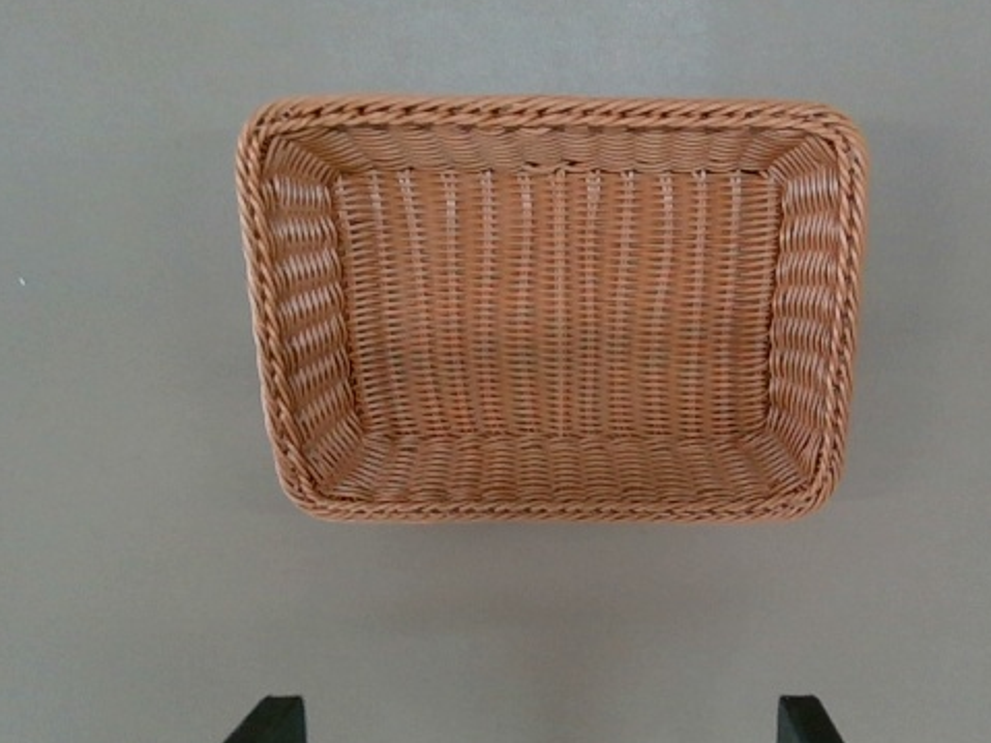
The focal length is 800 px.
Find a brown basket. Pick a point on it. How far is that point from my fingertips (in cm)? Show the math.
Where the fingertips would meet: pixel (543, 713), depth ≈ 16.4 cm
Brown basket: pixel (534, 307), depth ≈ 51.1 cm
Ahead = object depth - fingertip depth = 51.1 - 16.4 = 34.7 cm
Right of the fingertips ≈ -2.7 cm
Down from the fingertips ≈ -12.8 cm
Total distance = √(ahead² + right² + down²) = √(34.7² + (-2.7)² + (-12.8)²) = 37.1 cm
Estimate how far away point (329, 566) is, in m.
0.566
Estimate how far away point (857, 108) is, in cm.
48.4
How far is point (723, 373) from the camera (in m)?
0.526
